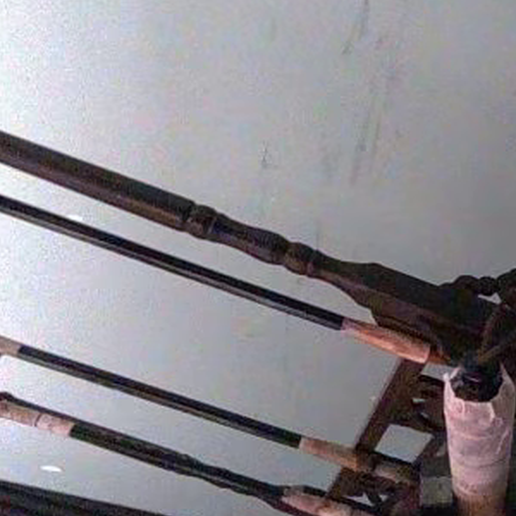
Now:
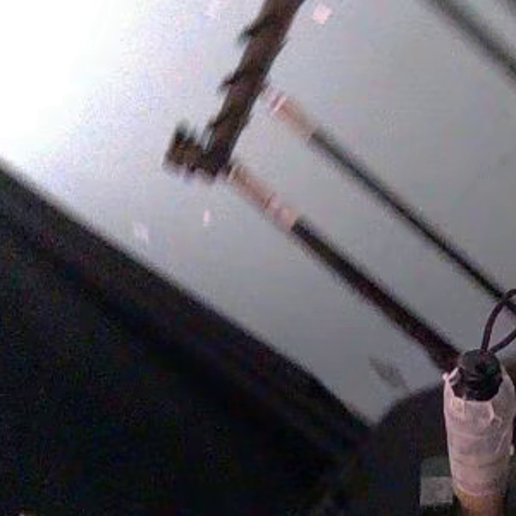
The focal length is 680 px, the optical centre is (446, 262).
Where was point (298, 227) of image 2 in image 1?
[73, 432]
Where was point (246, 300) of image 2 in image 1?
[176, 492]
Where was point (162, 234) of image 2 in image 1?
[68, 466]
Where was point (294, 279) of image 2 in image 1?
[202, 457]
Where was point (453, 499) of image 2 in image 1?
on the gripper
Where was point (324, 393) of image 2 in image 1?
out of view
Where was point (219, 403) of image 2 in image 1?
out of view
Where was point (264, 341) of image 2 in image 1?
out of view
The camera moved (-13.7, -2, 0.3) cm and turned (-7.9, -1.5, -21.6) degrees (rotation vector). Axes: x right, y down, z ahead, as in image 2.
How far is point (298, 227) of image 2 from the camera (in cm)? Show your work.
Match in image 1: (73, 432)
Lens distortion: small
Corrected for the turn = (73, 432) rotated by (7.9, 1.5, 21.6) degrees = (81, 195)
Parallax in x = 81 - 298 = -217 px
Pixels from centre = 81 - 446 = -365 px
Depth = (focal length × move right - pixels from centre × move ahead) / parallax = (680 × (-13.7) - (-365) × 0.3) / (-217) = (-9316 - (-109.5)) / (-217) = -9206.5 / (-217) = 42.4 cm
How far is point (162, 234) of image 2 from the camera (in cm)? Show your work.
Match in image 1: (68, 466)
Lens distortion: small
Corrected for the turn = (68, 466) rotated by (7.9, 1.5, 21.6) degrees = (67, 224)
Parallax in x = 67 - 162 = -95 px
Pixels from centre = 67 - 446 = -379 px
Depth = (focal length × move right - pixels from centre × move ahead) / parallax = (680 × (-13.7) - (-379) × 0.3) / (-95) = (-9316 - (-113.7)) / (-95) = -9202.3 / (-95) = 96.9 cm
